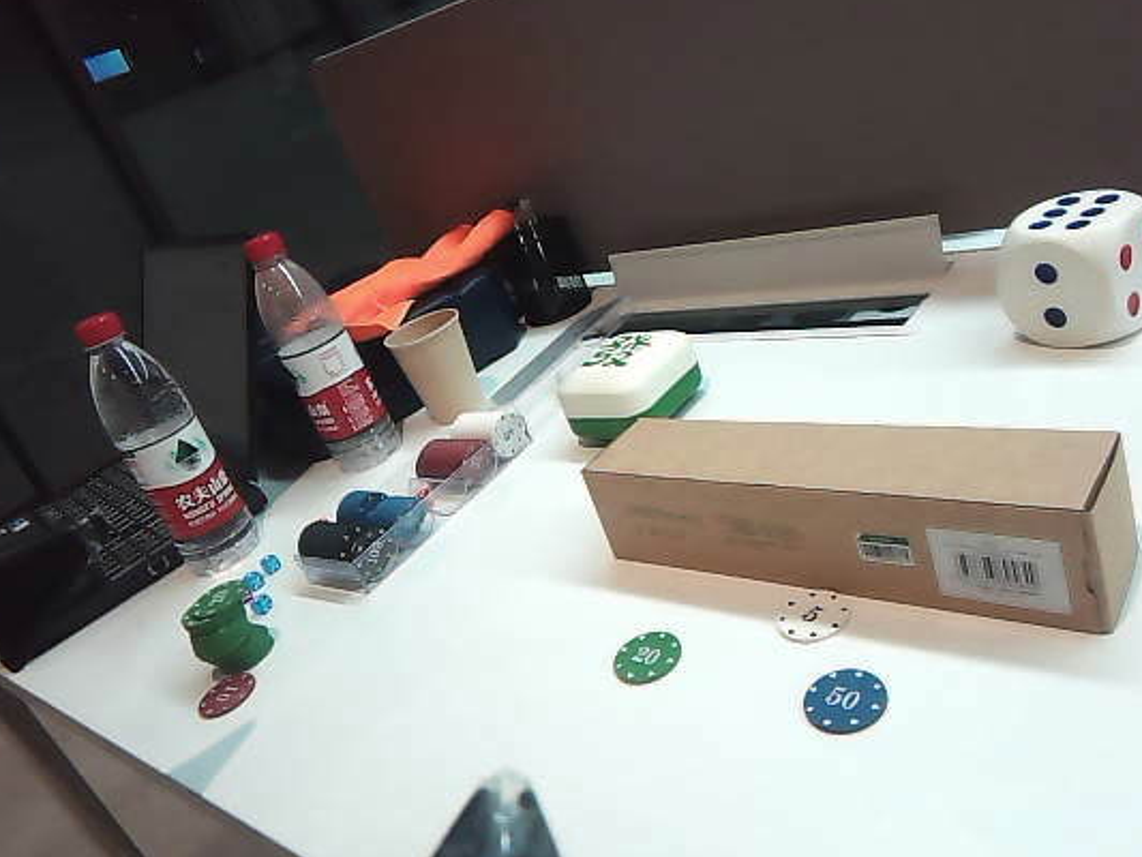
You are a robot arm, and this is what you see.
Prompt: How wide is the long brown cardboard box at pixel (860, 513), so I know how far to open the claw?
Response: 9.0 centimeters

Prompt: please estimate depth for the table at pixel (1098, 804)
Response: 36.4 centimeters

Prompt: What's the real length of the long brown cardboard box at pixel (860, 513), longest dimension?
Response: 29.2 centimeters

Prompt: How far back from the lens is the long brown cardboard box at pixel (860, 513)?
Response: 48.2 centimeters

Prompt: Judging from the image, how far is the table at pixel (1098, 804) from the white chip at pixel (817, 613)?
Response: 16.6 centimeters

